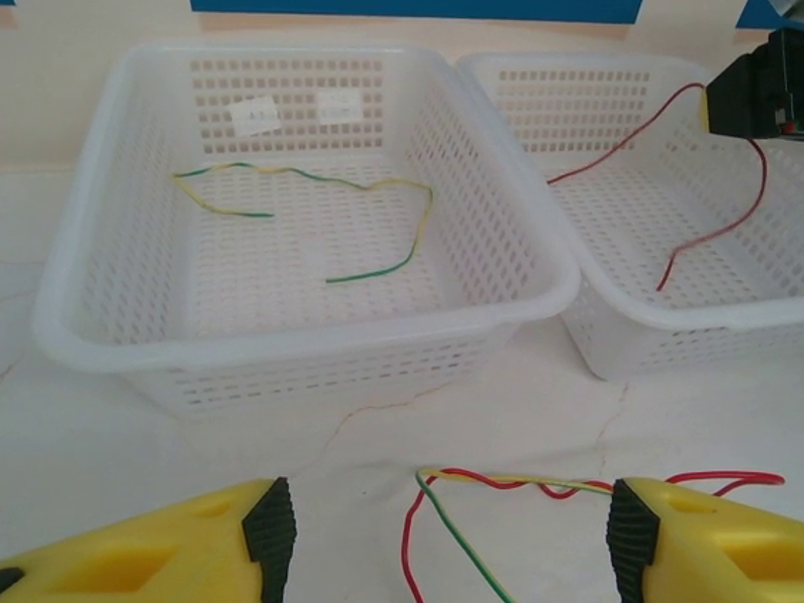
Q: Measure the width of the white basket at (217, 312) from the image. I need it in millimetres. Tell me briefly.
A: About 264 millimeters across.
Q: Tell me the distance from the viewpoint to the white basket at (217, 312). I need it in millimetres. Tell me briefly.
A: Around 383 millimeters.
